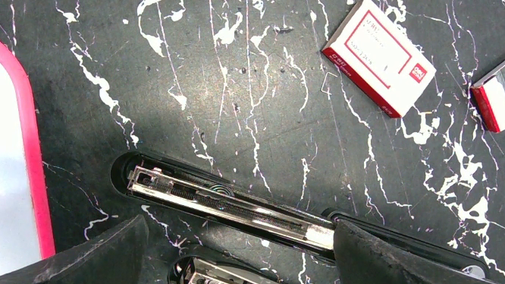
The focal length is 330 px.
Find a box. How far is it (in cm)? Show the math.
Position in the image: (370, 49)
Edges: (342, 22), (419, 96)
Span in the image = √((419 - 342)² + (96 - 22)²) = 107 px
Physical span ≈ 7.0 cm
Distance from the camera = focal length × physical span / span in the image = 330 × 7.0 / 107 = 21.6 cm
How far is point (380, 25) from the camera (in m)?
0.20
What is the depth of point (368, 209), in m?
0.23
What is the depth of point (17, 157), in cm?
13.0
